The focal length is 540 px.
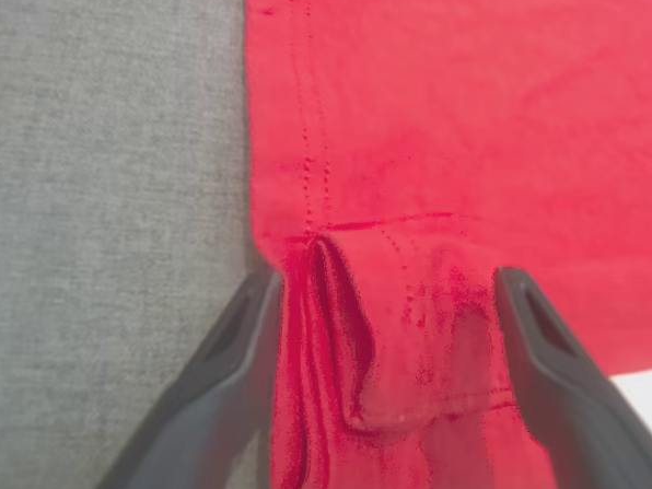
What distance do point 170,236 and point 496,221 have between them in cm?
7.6

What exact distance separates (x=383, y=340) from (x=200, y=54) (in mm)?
88

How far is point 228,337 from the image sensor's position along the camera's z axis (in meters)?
0.086

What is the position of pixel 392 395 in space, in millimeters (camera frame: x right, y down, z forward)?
(12, 29, 101)

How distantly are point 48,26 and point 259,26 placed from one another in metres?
0.050

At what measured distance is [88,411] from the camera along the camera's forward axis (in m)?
0.104

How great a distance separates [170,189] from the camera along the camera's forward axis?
0.405ft

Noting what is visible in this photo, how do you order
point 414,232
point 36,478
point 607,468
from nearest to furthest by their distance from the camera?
1. point 607,468
2. point 36,478
3. point 414,232

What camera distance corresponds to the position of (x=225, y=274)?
0.385ft

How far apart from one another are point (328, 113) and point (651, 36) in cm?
12.7

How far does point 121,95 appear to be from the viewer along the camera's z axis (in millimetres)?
132

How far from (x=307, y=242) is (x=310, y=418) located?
0.037 meters

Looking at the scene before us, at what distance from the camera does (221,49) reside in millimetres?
143

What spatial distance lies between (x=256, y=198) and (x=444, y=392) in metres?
0.058

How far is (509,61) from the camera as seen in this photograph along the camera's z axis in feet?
0.516

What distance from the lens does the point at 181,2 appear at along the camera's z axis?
0.484ft

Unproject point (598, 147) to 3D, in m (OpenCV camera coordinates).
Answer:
(0.079, -0.028, 0.148)

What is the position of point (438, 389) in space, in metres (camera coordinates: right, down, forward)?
(0.022, 0.029, 0.106)

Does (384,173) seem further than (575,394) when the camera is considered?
Yes

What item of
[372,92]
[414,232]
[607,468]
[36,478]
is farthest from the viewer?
[372,92]

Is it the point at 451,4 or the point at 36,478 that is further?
the point at 451,4

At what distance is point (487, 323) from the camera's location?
0.385 feet

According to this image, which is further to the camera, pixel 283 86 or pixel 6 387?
pixel 283 86
